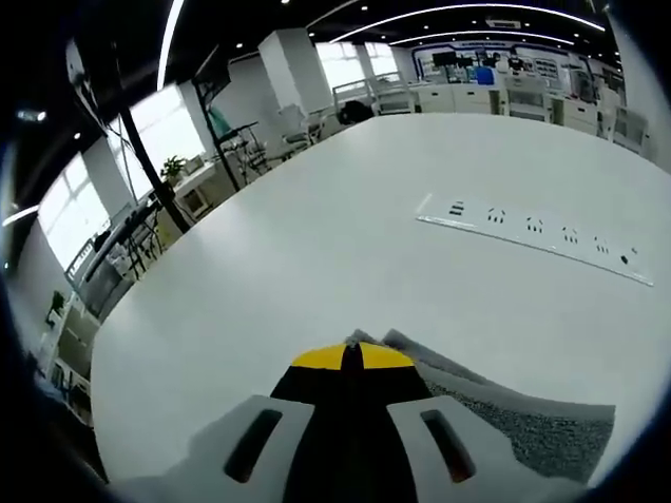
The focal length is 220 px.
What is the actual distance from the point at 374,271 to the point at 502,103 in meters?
2.582

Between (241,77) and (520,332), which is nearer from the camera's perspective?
(520,332)

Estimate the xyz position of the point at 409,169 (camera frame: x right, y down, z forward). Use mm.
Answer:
(110, -123, 307)

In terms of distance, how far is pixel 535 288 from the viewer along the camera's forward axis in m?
0.112

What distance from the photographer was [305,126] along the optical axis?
286.3 cm

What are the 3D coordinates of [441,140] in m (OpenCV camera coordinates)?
(0.211, -0.223, 0.375)

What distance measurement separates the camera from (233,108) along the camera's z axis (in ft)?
11.274

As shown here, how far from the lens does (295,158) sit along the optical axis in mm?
574

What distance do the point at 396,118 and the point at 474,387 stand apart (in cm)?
79.7

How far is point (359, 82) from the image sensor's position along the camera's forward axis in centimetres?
211.3

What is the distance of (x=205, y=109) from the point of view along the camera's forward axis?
3.877ft

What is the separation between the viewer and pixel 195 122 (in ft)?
10.490

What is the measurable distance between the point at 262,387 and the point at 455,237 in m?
0.197

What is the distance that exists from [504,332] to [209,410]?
218 millimetres

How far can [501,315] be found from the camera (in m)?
0.112

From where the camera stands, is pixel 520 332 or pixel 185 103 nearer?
pixel 520 332

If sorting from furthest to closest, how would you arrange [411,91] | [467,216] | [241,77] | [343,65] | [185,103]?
1. [343,65]
2. [241,77]
3. [185,103]
4. [411,91]
5. [467,216]

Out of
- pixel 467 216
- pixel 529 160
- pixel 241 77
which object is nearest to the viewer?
pixel 467 216

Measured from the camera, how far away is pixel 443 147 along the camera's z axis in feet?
1.129

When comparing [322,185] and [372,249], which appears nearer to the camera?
[372,249]

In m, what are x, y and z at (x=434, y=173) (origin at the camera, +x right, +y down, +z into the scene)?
(0.136, -0.108, 0.277)

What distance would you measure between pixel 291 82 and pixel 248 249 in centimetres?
421.3

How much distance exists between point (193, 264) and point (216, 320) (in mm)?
161
